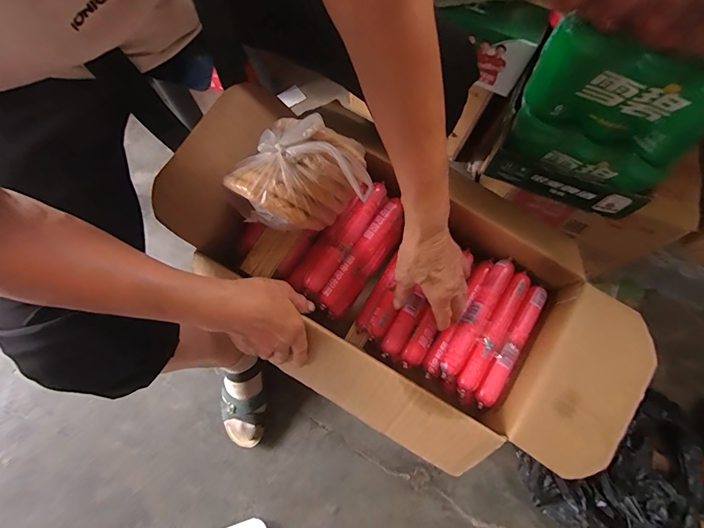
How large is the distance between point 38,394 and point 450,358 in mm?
743

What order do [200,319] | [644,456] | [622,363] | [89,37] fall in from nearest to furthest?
[89,37] < [200,319] < [622,363] < [644,456]

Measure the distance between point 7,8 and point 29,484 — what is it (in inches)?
32.25

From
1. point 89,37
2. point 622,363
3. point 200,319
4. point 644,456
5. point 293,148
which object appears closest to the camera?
point 89,37

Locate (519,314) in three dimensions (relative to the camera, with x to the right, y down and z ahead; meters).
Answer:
(0.208, 0.063, 0.473)

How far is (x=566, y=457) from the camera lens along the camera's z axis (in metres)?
0.393

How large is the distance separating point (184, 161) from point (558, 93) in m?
0.431

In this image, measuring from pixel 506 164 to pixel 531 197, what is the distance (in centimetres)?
13.0

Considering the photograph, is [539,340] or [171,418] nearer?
[539,340]

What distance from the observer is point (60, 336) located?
31.4cm

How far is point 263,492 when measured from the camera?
678 mm

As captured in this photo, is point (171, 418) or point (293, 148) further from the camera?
point (171, 418)

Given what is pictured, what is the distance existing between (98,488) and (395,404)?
2.006 feet

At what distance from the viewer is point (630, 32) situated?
0.349 meters

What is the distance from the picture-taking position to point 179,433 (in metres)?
0.706

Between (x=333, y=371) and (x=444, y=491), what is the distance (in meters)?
0.407

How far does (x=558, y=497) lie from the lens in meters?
0.664

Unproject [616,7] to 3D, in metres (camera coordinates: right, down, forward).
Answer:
(0.235, -0.228, 0.338)

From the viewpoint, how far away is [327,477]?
0.696 m

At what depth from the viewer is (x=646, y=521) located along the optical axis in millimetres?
599

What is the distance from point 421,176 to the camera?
1.097 ft

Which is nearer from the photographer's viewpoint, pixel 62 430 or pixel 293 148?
pixel 293 148

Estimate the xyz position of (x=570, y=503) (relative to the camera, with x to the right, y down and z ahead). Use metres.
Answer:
(0.374, 0.409, 0.652)
